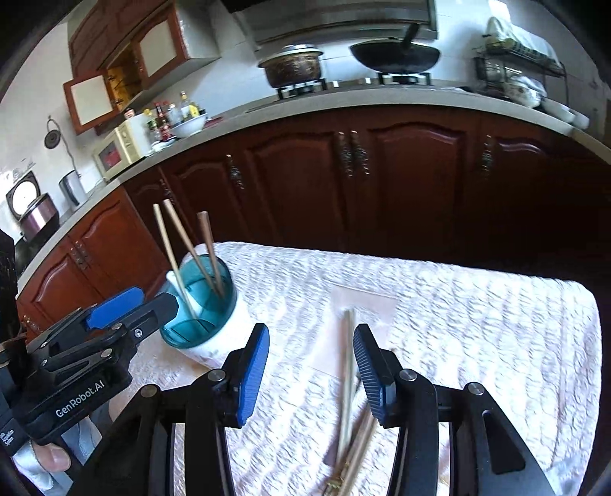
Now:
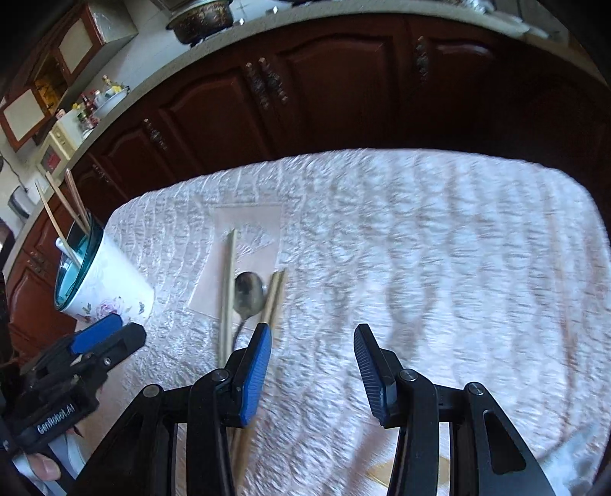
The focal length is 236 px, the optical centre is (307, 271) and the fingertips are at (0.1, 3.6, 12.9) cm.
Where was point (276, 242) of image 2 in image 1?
[388, 326]
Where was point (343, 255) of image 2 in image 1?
[433, 342]
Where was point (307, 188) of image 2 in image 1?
[416, 291]
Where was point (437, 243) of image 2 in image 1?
[491, 340]
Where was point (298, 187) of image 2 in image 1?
[410, 289]
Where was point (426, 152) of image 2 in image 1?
[495, 275]
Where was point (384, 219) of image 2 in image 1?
[463, 322]
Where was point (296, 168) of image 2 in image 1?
[409, 273]
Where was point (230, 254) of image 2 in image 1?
[349, 328]
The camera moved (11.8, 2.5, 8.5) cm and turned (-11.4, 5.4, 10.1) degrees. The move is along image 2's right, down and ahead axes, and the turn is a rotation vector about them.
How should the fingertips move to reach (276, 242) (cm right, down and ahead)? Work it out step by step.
Match in image 1: (388, 326)
Lens distortion: too large to triangulate
Estimated depth ≈ 23.3 cm
Right of the camera = (x − centre x) × depth / focal length = (276 − 307) × 23.3 / 236 = -3.1 cm
Down from the camera = (y − centre y) × depth / focal length = (242 − 271) × 23.3 / 236 = -2.9 cm
Offset = (right, down, depth) − fingertips = (-3.1, -2.9, 23.3) − (0.1, 3.6, 12.9) = (-3.2, -6.5, 10.4) cm
Between the fingers? no
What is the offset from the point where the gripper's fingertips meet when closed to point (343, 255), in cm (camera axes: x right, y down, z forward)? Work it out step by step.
Match in image 1: (433, 342)
Lens distortion: too large to triangulate
Estimated depth ≈ 20.9 cm
Right of the camera = (x − centre x) × depth / focal length = (343 − 307) × 20.9 / 236 = 3.2 cm
Down from the camera = (y − centre y) × depth / focal length = (255 − 271) × 20.9 / 236 = -1.4 cm
Offset = (right, down, depth) − fingertips = (3.2, -1.4, 20.9) − (0.1, 3.6, 12.9) = (3.1, -5.0, 8.0) cm
Between the fingers? no
